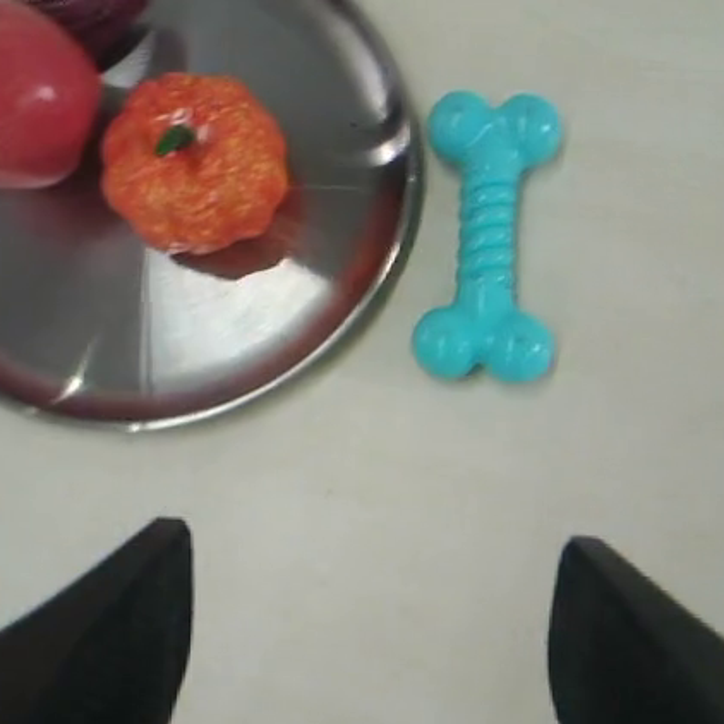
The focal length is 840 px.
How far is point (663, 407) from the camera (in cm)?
36.9
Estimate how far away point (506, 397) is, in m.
0.38
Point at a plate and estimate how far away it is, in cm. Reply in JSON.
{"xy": [31, 345], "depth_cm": 39.9}
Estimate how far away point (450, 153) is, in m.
0.39
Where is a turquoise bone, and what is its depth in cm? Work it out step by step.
Pixel: (488, 232)
Endpoints: (482, 370), (496, 104)
Apparent size = √((496 − 482)² + (370 − 104)²) = 266 px
Physical size ≈ 12.4 cm
Distance = focal length × physical size / apparent size = 840 × 12.4 / 266 = 39.2 cm
